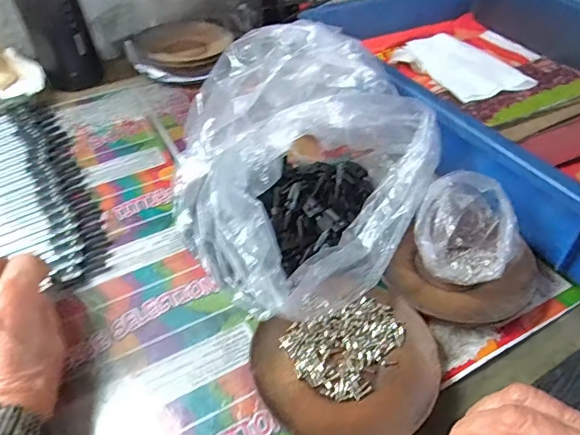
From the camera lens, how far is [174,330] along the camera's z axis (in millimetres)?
327

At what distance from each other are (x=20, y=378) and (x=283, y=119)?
0.255m

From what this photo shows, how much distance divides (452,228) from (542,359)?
4.18 inches

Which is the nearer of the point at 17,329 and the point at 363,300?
the point at 17,329

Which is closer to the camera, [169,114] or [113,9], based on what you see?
[169,114]

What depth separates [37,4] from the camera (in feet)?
1.608

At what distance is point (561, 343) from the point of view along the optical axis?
0.313 meters

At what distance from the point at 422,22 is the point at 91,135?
1.719 ft

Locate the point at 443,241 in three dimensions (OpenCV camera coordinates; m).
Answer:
(0.117, 0.018, 0.353)

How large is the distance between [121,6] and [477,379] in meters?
0.572

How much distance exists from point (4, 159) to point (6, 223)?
91mm

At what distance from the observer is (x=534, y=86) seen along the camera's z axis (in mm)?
496

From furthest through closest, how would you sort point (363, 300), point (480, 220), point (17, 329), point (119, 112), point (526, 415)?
point (119, 112) → point (480, 220) → point (363, 300) → point (17, 329) → point (526, 415)

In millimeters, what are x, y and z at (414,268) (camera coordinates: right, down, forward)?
(94, 39, 352)

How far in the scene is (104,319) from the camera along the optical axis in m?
0.334

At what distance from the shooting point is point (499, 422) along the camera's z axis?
0.223m

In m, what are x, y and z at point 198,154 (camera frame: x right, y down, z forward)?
(-0.073, -0.050, 0.374)

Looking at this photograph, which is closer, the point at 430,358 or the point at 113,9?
the point at 430,358

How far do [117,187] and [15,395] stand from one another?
225mm

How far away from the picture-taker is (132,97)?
1.780 ft

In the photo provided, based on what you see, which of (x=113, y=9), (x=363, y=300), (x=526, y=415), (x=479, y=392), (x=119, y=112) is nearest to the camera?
(x=526, y=415)

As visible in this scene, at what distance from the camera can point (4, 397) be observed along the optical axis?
240 millimetres

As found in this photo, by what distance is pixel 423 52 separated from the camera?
555 mm
